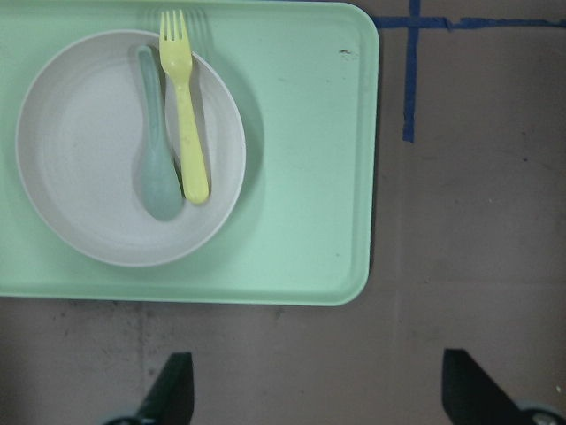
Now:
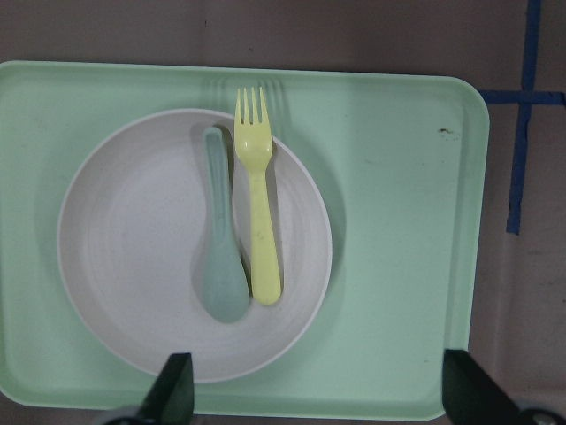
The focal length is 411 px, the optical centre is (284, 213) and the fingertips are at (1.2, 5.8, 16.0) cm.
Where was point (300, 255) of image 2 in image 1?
[224, 160]
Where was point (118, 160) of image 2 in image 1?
[66, 78]
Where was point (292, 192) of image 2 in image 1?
[215, 105]
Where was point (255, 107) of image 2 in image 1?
[175, 25]
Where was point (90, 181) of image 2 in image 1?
[42, 97]
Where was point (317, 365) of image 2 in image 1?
[244, 258]
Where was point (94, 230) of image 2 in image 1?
[48, 142]
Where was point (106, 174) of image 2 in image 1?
[56, 91]
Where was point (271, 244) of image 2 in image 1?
[198, 148]
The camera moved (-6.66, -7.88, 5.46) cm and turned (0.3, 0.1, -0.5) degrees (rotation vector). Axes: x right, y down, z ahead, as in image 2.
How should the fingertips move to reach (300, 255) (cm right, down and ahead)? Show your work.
Match in image 1: (224, 160)
Lens distortion: small
Corrected for the turn = (224, 160) rotated by (-0.3, -0.1, 0.5) degrees = (224, 162)
Parallax in y = 162 - 255 = -93 px
Pixels from centre = 162 - 213 = -51 px
Depth = (focal length * move down - pixels from centre * move ahead) / parallax = (411 * (-7.88) - (-51) * 5.46) / (-93) = (-3238.68 - (-278.46)) / (-93) = -2960.22 / (-93) = 31.8 cm
Right of the camera = (x - centre x) * depth / focal length = (300 - 284) * 31.8 / 411 = 1.2 cm
Down from the camera = (y - centre y) * depth / focal length = (255 - 213) * 31.8 / 411 = 3.2 cm
Offset = (right, down, depth) - fingertips = (1.2, 3.2, 31.8) - (1.2, 5.8, 16.0) = (0.0, -2.6, 15.8) cm
Would closing now pinch that exact spot? no
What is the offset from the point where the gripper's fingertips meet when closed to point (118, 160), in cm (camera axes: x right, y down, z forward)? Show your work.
Match in image 1: (66, 78)
Lens distortion: small
Corrected for the turn = (66, 78) rotated by (-0.3, -0.1, 0.5) degrees = (67, 78)
Parallax in y = 78 - 160 = -82 px
Pixels from centre = 78 - 213 = -135 px
Depth = (focal length * move down - pixels from centre * move ahead) / parallax = (411 * (-7.88) - (-135) * 5.46) / (-82) = (-3238.68 - (-737.1)) / (-82) = -2501.58 / (-82) = 30.5 cm
Right of the camera = (x - centre x) * depth / focal length = (118 - 284) * 30.5 / 411 = -12.3 cm
Down from the camera = (y - centre y) * depth / focal length = (160 - 213) * 30.5 / 411 = -3.9 cm
Offset = (right, down, depth) - fingertips = (-12.3, -3.9, 30.5) - (1.2, 5.8, 16.0) = (-13.5, -9.7, 14.5) cm
Would closing now pinch that exact spot? no
